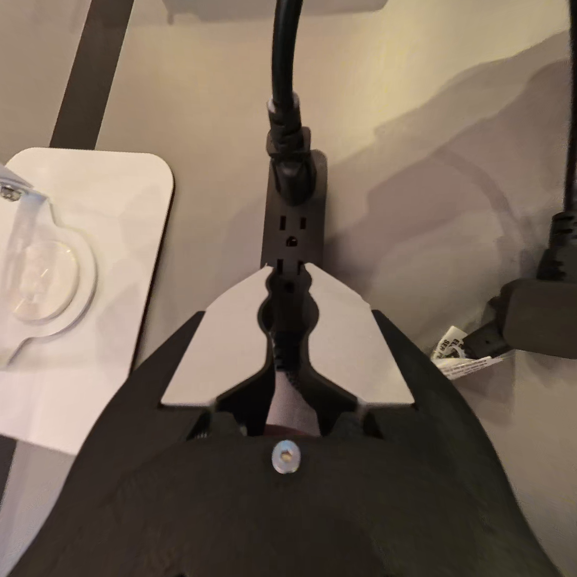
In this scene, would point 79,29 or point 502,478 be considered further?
point 79,29

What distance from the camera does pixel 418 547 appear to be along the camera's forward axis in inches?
1.52

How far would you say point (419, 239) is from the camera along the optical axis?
0.533ft

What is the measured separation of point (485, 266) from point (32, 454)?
340 mm

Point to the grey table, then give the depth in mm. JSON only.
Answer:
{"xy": [187, 125], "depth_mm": 200}

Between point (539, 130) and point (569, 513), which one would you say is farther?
point (539, 130)

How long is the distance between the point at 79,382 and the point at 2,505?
4.02 inches

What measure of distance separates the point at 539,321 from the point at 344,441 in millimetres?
120

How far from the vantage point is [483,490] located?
1.87 inches

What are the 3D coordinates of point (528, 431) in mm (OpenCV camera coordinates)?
(137, 82, 138)

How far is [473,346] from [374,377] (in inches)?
3.49

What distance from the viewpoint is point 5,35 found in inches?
9.66

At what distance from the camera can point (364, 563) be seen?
0.04m

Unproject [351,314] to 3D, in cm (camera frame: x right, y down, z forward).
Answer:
(2.4, 1.0, 9.2)

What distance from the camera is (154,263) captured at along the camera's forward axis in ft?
0.60

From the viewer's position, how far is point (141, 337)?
7.04 inches

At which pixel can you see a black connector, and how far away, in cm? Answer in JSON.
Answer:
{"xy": [559, 249], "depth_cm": 12.9}

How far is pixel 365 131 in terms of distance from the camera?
0.585ft

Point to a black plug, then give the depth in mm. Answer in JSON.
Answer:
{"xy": [543, 315], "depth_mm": 110}

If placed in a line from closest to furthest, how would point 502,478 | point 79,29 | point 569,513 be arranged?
point 502,478 < point 569,513 < point 79,29

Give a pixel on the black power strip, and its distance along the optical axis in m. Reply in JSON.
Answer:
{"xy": [293, 231], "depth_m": 0.149}
